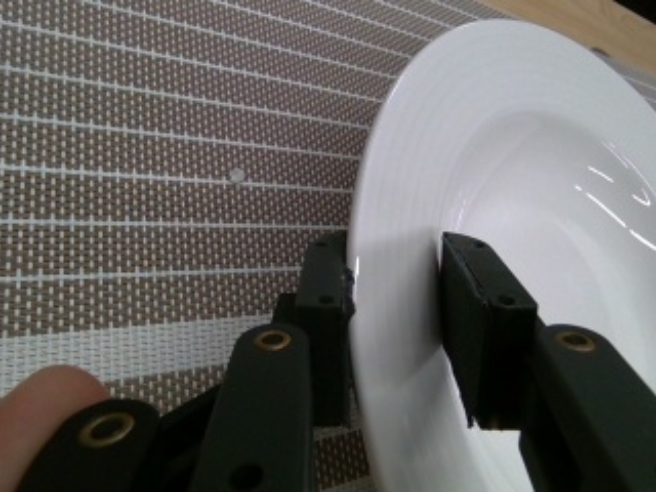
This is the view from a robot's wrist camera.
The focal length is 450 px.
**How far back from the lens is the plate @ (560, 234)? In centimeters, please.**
approximately 17.0 cm

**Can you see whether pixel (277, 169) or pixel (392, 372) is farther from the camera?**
pixel (277, 169)

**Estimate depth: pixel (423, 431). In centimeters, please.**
approximately 8.0 cm

